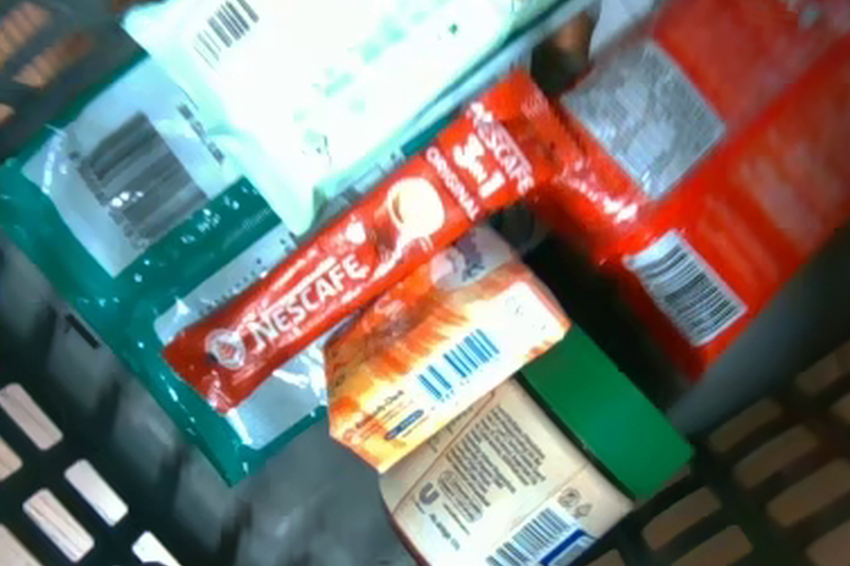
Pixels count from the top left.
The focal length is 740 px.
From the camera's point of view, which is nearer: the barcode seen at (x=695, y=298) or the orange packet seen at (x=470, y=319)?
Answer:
orange packet
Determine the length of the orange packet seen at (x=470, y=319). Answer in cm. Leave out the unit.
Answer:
7.3
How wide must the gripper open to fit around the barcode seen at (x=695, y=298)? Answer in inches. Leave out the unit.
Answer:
0.8
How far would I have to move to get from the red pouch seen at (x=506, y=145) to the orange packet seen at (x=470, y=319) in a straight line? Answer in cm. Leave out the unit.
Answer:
5.6
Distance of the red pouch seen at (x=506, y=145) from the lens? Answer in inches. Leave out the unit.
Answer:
8.7
